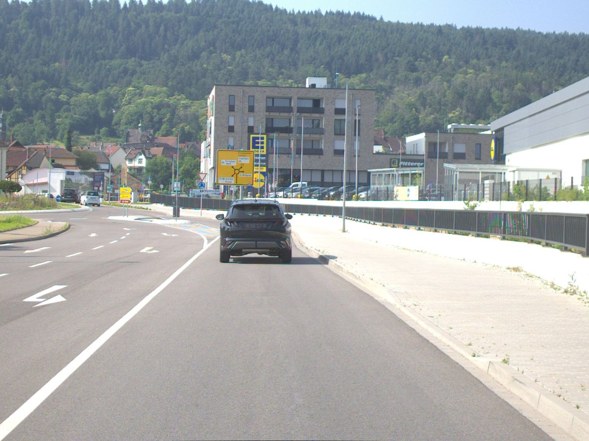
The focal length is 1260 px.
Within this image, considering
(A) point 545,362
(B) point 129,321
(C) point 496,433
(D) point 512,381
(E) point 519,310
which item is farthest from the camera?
(E) point 519,310

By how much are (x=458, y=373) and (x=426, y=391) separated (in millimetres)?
1185

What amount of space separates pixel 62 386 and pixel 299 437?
2919mm

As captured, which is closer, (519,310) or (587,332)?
(587,332)

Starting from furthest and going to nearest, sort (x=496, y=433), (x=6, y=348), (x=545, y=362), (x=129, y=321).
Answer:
(x=129, y=321), (x=6, y=348), (x=545, y=362), (x=496, y=433)

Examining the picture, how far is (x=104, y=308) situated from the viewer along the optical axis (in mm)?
18476

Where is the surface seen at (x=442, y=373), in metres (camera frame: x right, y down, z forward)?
(1.37, 1.41, 11.73)

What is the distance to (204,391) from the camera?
10412mm

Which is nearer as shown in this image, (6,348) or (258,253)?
(6,348)

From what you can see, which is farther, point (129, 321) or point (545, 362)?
point (129, 321)

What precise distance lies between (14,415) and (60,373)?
2.24 m

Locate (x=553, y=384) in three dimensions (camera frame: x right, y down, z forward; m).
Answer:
(2.12, 1.34, 10.38)

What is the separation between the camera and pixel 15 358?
493 inches

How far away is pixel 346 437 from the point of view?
8.48 m

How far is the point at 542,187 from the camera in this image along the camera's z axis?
7209 centimetres

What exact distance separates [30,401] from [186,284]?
48.8ft

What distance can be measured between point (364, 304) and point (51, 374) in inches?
368

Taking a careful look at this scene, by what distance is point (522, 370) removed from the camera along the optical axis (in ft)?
36.7

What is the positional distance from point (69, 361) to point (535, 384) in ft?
14.9

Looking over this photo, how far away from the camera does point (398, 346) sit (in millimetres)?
14004

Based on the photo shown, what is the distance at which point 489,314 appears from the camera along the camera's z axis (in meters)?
17.8

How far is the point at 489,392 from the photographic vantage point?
1057 centimetres

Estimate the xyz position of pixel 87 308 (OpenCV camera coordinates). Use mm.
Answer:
(-3038, 1290, 18443)
